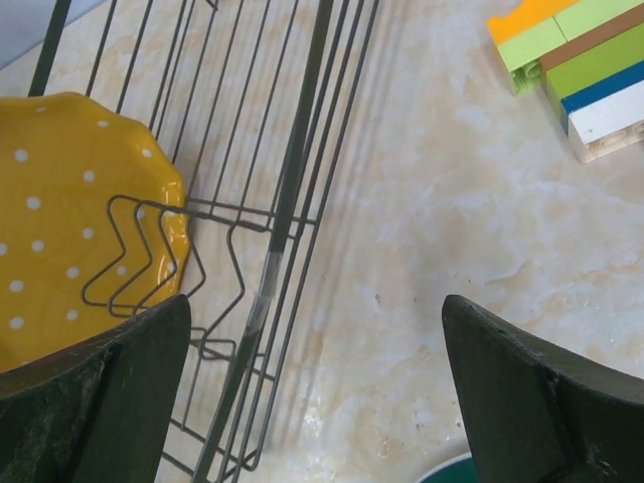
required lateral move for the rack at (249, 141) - Left.
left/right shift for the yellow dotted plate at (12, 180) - Left by 0.186 m.
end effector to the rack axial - 0.227 m.
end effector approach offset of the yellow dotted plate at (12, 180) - 0.116 m.
